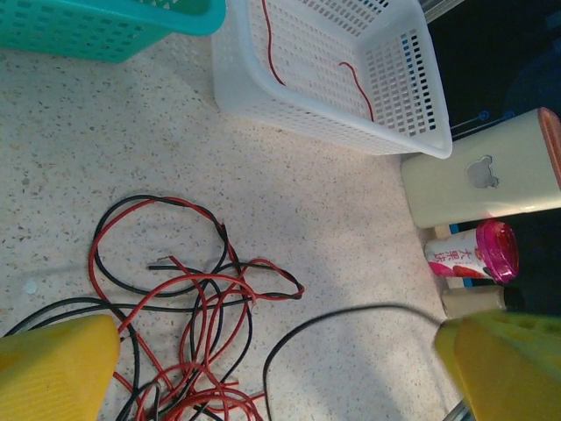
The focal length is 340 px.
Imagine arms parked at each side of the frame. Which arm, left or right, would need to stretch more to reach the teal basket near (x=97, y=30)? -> right
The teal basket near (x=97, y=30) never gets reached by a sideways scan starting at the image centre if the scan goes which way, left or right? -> right
